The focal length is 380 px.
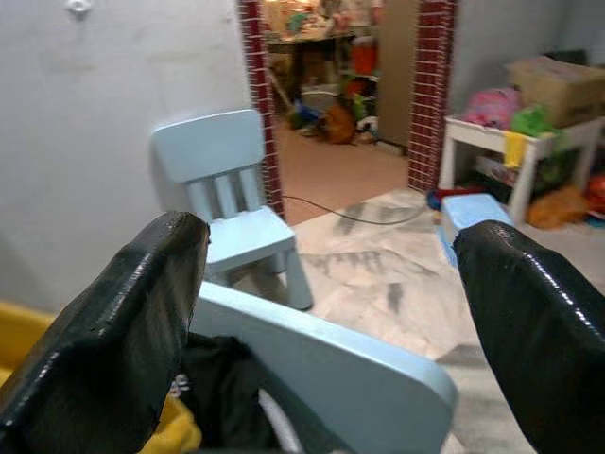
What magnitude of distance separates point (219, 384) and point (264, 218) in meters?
0.950

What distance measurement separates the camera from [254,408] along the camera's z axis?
1.179 ft

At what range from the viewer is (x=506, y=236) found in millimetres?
85

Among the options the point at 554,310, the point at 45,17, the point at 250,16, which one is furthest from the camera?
the point at 250,16

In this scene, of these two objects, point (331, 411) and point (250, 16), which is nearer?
point (331, 411)

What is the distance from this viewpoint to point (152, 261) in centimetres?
7.2

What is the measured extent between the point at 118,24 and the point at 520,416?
1.282 meters

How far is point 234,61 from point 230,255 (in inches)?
24.96

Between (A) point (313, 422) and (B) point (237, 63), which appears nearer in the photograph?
(A) point (313, 422)

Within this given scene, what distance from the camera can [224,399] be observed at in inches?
14.63

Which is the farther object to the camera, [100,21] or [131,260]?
[100,21]

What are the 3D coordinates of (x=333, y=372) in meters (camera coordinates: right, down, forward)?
(0.030, 0.138, 0.360)

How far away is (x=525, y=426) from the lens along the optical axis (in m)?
0.077

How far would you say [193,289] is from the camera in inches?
3.56

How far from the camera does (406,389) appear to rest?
0.324m

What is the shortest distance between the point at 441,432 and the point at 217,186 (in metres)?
1.109

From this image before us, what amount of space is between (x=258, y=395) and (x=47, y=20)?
111.6 cm

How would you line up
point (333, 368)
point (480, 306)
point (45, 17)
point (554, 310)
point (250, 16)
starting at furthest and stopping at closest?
1. point (250, 16)
2. point (45, 17)
3. point (333, 368)
4. point (480, 306)
5. point (554, 310)

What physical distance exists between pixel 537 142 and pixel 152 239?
65.94 inches

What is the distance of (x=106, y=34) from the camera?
106.5 cm

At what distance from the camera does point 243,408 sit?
36.2 centimetres

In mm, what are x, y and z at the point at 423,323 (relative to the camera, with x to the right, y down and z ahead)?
(380, 305, 1196)

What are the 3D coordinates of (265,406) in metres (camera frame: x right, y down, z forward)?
(-0.034, 0.168, 0.356)
